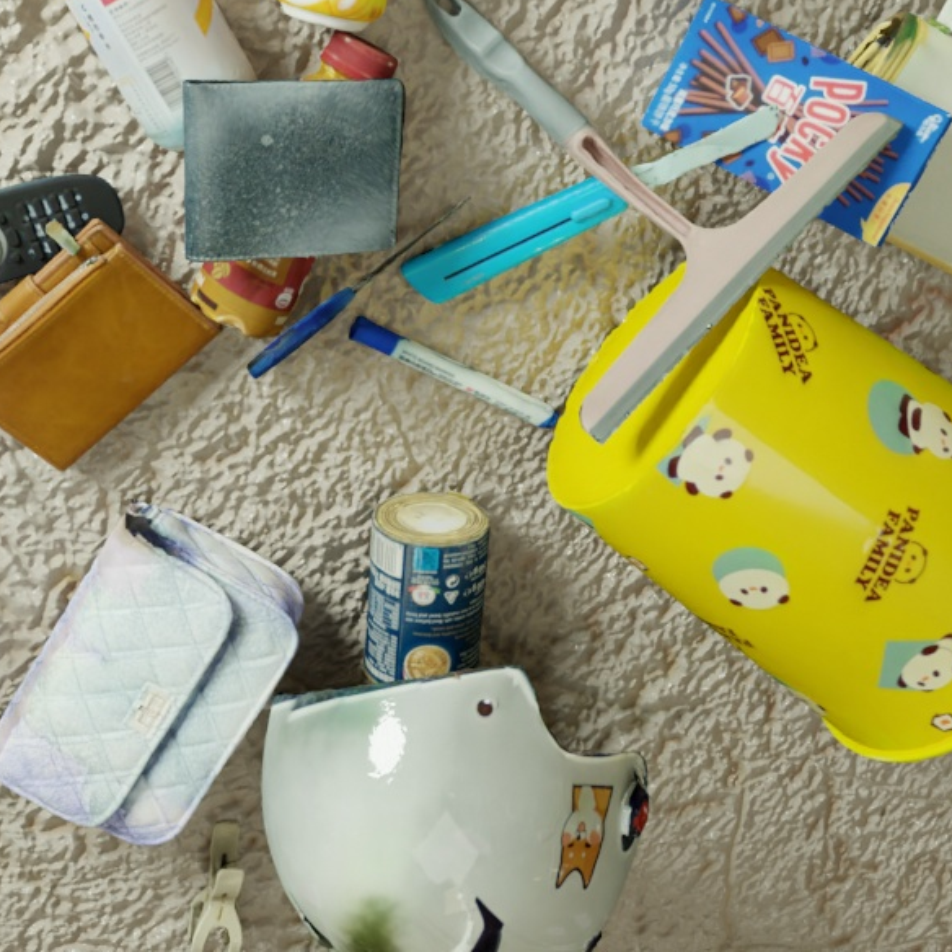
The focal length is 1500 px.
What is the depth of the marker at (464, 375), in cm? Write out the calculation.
Edges: (352, 325), (555, 421)
True span parallel to the image plane: about 13.9 cm
Span in the image = sqrt((555 - 352)^2 + (421 - 325)^2) = 225 px
Distance from the camera = focal length * true span / span in the image = 1500 * 13.9 / 225 = 92.7 cm
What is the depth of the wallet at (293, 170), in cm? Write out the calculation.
Edges: (184, 170), (401, 170)
True span parallel to the image plane: about 11.5 cm
Span in the image = 401 - 184 = 217 px
Distance from the camera = focal length * true span / span in the image = 1500 * 11.5 / 217 = 79.5 cm
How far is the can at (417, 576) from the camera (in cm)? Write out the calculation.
Edges: (432, 492), (420, 679)
True span parallel to the image plane: about 11.8 cm
Span in the image = sqrt((432 - 420)^2 + (679 - 492)^2) = 187 px
Distance from the camera = focal length * true span / span in the image = 1500 * 11.8 / 187 = 94.7 cm
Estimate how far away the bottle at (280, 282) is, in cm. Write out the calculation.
Edges: (367, 40), (223, 327)
True span parallel to the image plane: about 18.0 cm
Span in the image = sqrt((367 - 223)^2 + (327 - 40)^2) = 321 px
Distance from the camera = focal length * true span / span in the image = 1500 * 18.0 / 321 = 84.1 cm
